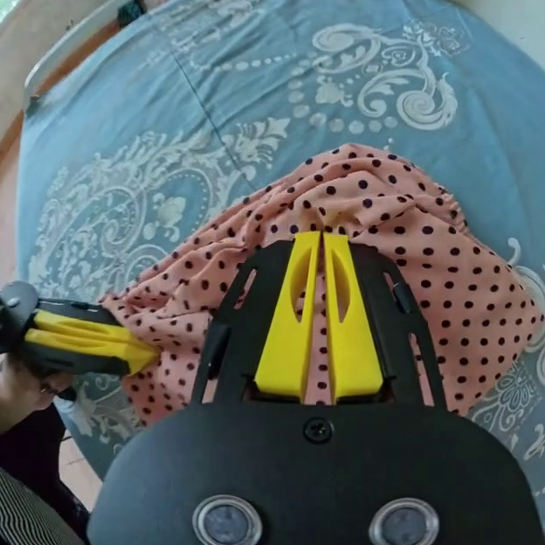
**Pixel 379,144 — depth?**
roughly 24.1 centimetres

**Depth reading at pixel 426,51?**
roughly 23.1 centimetres

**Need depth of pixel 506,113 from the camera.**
roughly 19.2 centimetres

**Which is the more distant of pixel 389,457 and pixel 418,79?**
pixel 418,79

